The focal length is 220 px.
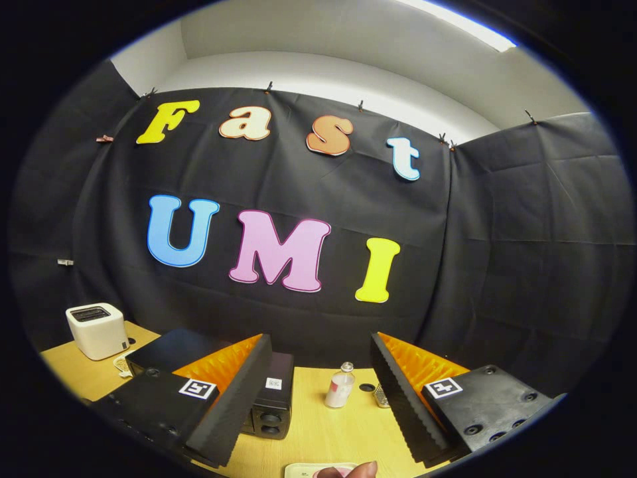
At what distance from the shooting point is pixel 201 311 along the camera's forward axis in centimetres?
73.8

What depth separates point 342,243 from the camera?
0.848 m

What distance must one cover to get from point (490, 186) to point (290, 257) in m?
0.998

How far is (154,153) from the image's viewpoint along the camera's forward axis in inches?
28.33

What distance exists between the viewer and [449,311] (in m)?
0.829

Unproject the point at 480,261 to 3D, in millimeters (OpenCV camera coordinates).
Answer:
(721, 108, 768)

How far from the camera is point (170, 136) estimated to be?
73.6 centimetres

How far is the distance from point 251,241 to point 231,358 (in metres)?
0.721

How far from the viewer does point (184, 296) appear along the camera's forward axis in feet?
2.395

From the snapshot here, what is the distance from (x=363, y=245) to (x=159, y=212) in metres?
0.870

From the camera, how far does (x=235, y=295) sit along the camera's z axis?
2.515ft

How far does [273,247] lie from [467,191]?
3.216 feet

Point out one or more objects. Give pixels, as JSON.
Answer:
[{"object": "black oven", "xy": [271, 405]}]

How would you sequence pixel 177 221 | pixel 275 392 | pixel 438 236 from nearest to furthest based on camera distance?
pixel 275 392 → pixel 177 221 → pixel 438 236

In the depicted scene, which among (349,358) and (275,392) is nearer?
(275,392)

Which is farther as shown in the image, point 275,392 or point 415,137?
point 415,137

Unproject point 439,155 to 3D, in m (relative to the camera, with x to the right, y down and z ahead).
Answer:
(0.655, -0.529, 0.973)

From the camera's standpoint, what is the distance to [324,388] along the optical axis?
539 mm
